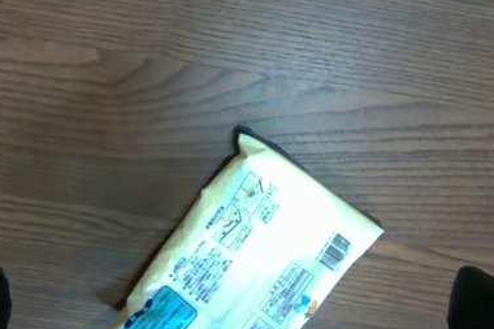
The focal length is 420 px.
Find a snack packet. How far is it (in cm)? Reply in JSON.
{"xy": [268, 241], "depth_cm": 31.8}
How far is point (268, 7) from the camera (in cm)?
33.5
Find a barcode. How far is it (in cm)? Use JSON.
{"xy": [334, 254], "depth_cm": 30.9}
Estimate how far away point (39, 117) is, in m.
0.33
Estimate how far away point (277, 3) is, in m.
0.34
